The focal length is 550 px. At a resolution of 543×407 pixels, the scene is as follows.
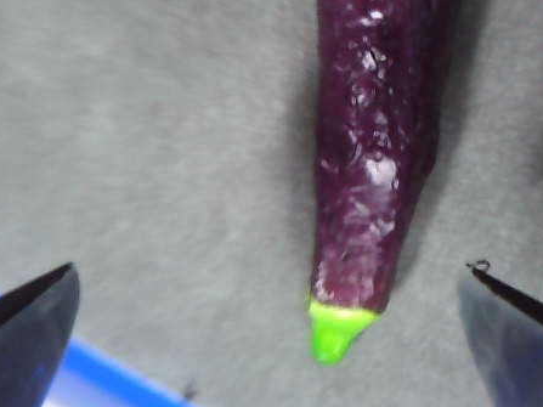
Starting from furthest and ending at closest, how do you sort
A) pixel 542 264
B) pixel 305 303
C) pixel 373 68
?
pixel 305 303
pixel 542 264
pixel 373 68

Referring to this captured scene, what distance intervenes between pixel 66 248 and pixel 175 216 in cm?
4.9

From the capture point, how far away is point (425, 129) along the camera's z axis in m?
0.149

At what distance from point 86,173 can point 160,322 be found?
0.209 ft

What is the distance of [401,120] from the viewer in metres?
0.143

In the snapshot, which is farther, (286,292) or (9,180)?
(9,180)

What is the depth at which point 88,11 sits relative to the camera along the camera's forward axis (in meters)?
0.198

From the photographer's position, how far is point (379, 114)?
143mm

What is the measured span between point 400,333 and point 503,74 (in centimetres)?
9.1

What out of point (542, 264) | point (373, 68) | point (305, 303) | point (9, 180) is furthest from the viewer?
point (9, 180)

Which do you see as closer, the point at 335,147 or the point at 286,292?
the point at 335,147

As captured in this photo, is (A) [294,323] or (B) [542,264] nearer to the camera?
(B) [542,264]

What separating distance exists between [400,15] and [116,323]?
15.6 cm

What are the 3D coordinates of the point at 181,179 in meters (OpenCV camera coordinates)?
(-0.033, -0.009, 0.200)

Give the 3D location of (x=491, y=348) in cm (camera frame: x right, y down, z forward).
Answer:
(4.7, 3.1, 11.9)

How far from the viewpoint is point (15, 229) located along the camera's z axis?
223 mm

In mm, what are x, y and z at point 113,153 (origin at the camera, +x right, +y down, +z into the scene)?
(-59, -19, 205)

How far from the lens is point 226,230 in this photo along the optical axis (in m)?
0.199

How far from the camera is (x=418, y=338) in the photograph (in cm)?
18.8

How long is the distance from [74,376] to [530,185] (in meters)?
0.187

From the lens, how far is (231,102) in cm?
19.0

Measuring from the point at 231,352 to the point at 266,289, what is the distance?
2.9 cm

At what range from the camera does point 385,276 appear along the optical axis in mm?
162
